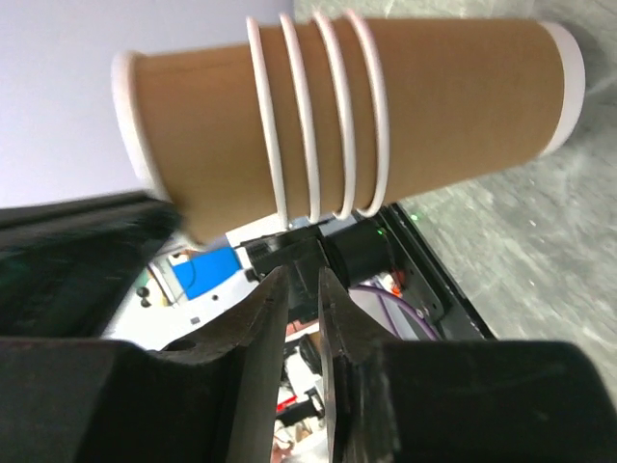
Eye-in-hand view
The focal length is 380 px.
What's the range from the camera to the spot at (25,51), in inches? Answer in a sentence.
The camera is 15.0 in from the spot at (25,51).
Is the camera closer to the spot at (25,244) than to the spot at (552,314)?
Yes.
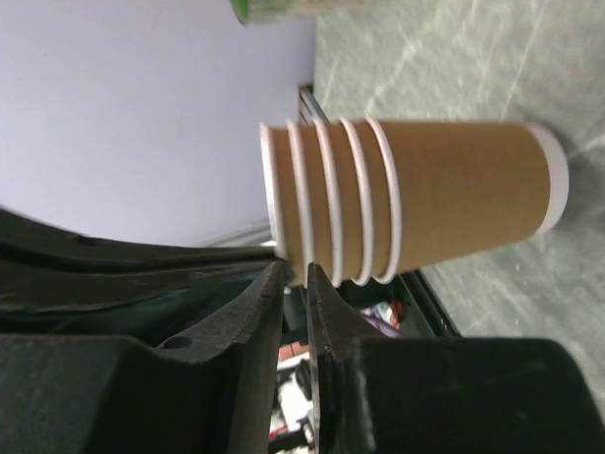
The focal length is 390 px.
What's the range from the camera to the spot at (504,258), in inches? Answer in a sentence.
The camera is 10.3 in from the spot at (504,258).
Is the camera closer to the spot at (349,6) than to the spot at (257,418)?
No.
